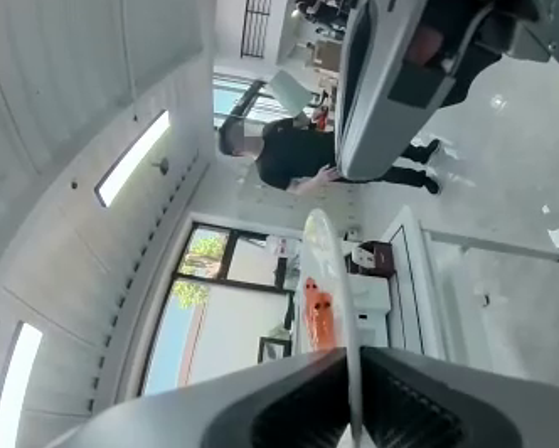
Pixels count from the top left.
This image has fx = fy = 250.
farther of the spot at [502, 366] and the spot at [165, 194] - The spot at [165, 194]
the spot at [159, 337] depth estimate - 3.04 metres
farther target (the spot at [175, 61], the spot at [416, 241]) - The spot at [175, 61]
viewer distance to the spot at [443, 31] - 0.07 metres
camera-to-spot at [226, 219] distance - 3.84 metres
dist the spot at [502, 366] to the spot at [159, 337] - 3.46 metres
